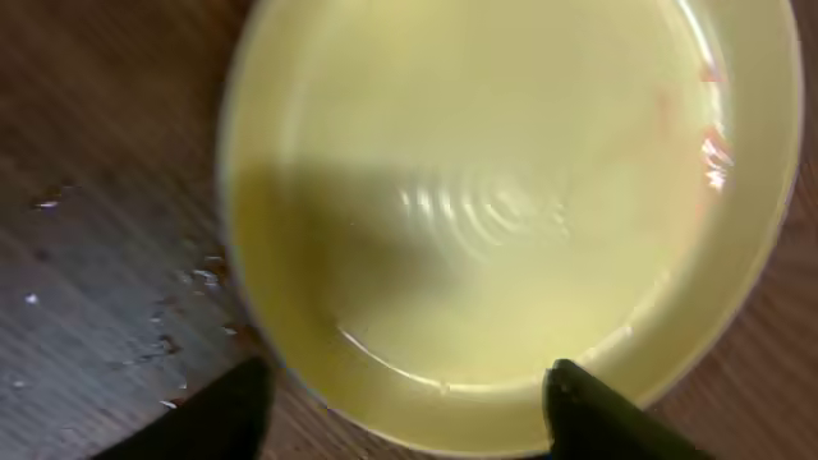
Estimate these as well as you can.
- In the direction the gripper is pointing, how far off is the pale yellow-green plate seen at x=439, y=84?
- 6.1 cm
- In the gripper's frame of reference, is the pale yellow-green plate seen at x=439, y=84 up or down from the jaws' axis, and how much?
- up by 5.7 cm
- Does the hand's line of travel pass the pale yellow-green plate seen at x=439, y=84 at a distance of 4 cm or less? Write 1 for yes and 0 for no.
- 0
